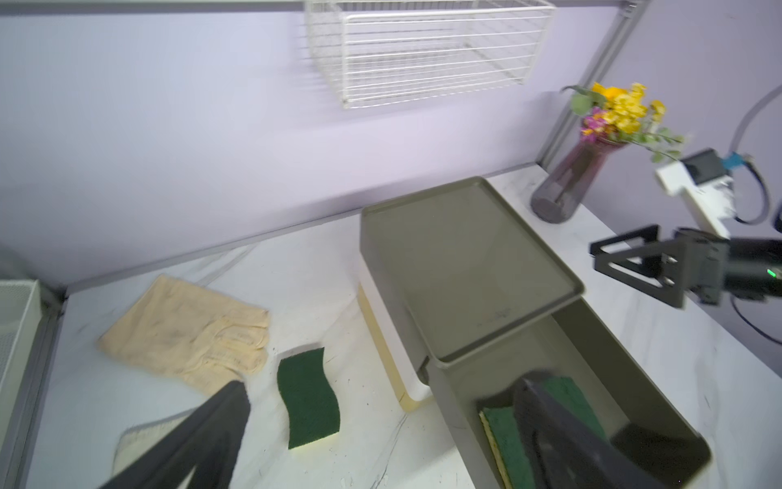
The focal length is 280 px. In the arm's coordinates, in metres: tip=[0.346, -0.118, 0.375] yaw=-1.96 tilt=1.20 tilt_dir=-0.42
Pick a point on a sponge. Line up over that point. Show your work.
Sponge: pixel (302, 384)
Where the gripper would land: (363, 474)
Error right in the picture: about -0.092 m
Error up in the picture: about 0.094 m
Picture right, in the arm's axes = (cos(yaw), sin(yaw)) = (cos(-1.96), sin(-1.96)) = (-0.379, -0.925)
Picture up, in the arm's axes = (-sin(yaw), cos(yaw)) = (0.925, -0.379)
Move = error right * picture right + error up * picture up = -0.092 * (-0.379, -0.925) + 0.094 * (0.925, -0.379) = (0.122, 0.049) m
Goal = tip + move = (0.346, -0.118) + (0.122, 0.049) = (0.468, -0.069) m
Distance to move = sqrt(0.122^2 + 0.049^2) = 0.131 m
Already lined up (within 0.02 m)? 0.131 >= 0.02, so no
